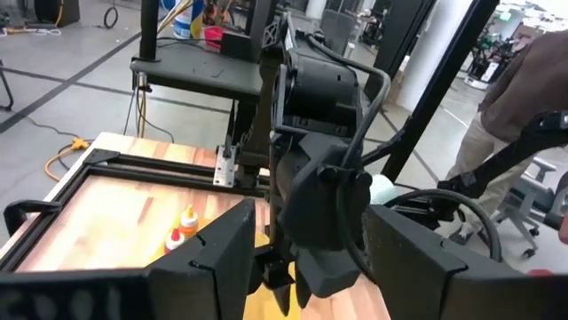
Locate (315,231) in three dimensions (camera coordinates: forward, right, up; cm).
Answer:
(19.9, 2.0, -4.8)

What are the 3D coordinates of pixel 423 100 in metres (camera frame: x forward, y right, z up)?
(0.629, 0.302, 0.136)

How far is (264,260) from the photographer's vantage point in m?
0.290

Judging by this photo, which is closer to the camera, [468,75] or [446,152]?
[446,152]

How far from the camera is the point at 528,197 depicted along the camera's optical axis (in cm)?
215.0

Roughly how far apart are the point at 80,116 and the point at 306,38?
2.555 meters

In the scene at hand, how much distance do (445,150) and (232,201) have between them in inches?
139.43

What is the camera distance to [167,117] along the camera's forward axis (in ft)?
8.291

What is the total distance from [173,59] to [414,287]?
1.070 meters

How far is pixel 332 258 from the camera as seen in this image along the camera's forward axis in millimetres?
250

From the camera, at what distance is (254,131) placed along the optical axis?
610 mm

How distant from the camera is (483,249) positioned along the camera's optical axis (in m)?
2.200

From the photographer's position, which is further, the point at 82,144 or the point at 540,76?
the point at 82,144

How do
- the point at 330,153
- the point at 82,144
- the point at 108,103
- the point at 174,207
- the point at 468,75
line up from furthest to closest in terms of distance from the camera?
the point at 468,75
the point at 108,103
the point at 82,144
the point at 174,207
the point at 330,153

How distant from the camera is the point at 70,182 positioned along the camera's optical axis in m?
0.606

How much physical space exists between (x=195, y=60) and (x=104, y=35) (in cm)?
362.9

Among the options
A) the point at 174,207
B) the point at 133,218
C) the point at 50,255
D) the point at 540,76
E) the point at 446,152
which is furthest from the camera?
the point at 446,152

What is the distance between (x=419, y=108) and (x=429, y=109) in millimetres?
20

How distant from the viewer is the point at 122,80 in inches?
113.79

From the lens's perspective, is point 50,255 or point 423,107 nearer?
point 50,255

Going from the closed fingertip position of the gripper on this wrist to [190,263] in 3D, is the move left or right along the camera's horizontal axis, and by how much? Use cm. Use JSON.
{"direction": "left", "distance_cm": 3.0}

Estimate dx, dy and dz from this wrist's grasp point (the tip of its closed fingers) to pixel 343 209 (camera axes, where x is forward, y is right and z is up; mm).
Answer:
(88, 29, -13)

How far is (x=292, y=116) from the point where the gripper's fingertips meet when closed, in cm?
14.7

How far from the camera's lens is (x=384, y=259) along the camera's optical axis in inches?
3.40

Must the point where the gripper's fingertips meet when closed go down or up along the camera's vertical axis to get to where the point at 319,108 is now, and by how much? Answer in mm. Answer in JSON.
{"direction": "up", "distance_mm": 65}

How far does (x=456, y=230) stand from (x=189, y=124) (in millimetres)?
2343

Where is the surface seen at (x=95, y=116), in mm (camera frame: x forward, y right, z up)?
(2297, -1541, 376)
